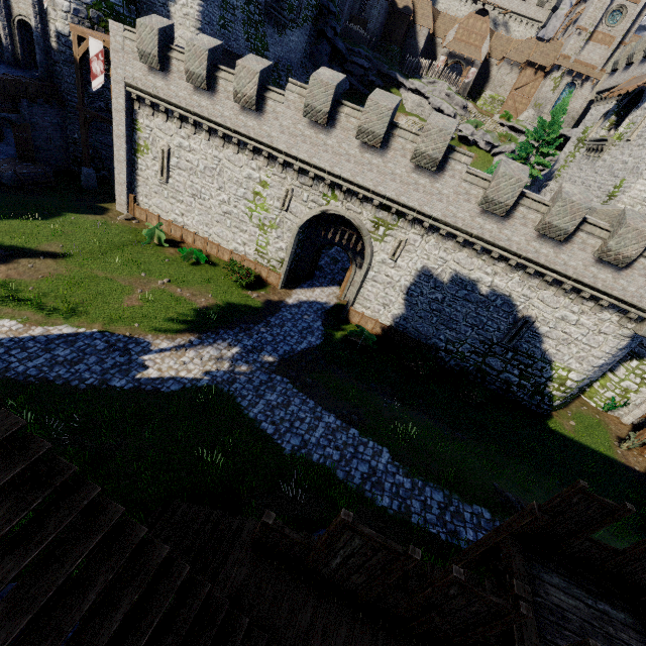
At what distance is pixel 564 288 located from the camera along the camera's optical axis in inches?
668

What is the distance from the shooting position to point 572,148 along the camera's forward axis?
3266 cm

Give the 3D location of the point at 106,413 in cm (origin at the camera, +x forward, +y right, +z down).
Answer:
(1178, -790, 330)

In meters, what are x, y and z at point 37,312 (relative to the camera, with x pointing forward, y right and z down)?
(14.49, -12.79, -0.48)

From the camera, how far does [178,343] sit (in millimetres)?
15719

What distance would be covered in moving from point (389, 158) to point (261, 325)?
37.0ft

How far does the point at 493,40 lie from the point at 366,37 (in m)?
20.2

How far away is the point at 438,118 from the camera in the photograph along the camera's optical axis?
15266 millimetres

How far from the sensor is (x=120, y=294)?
1714 centimetres

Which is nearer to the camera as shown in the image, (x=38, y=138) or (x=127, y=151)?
(x=127, y=151)

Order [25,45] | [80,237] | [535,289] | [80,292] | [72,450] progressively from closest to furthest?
1. [72,450]
2. [80,292]
3. [535,289]
4. [80,237]
5. [25,45]

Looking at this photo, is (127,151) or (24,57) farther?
(24,57)

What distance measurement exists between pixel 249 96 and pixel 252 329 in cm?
1229

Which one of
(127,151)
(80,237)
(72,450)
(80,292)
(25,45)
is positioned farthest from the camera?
(25,45)

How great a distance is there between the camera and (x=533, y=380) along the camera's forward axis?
20.2 meters

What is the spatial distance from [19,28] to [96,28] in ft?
19.6

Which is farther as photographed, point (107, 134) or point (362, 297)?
point (107, 134)

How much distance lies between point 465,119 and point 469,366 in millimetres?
42101

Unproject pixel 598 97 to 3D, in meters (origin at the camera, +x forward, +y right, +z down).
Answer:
(31.81, 27.09, -22.22)

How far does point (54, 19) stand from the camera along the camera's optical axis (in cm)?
2123

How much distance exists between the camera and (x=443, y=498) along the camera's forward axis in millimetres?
11766

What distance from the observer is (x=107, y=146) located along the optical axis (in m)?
26.0

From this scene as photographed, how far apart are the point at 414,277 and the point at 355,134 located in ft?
27.6
